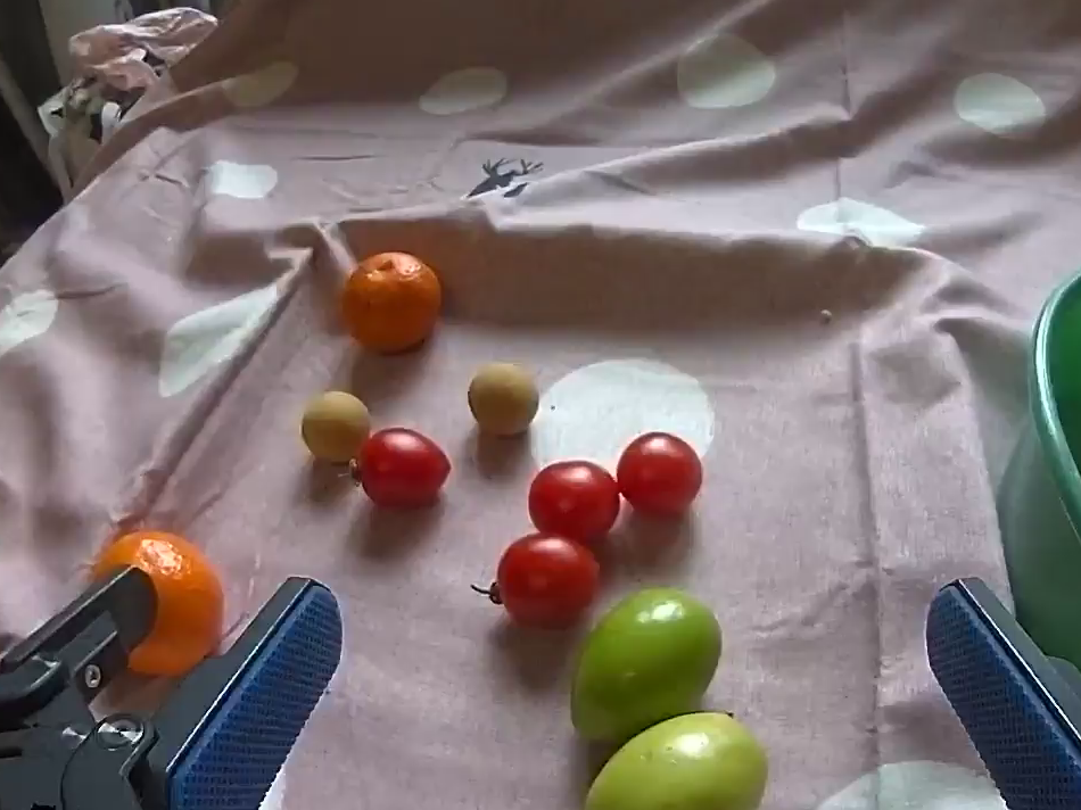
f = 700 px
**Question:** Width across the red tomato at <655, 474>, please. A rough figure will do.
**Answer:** 27 mm.

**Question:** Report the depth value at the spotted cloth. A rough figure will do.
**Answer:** 391 mm.

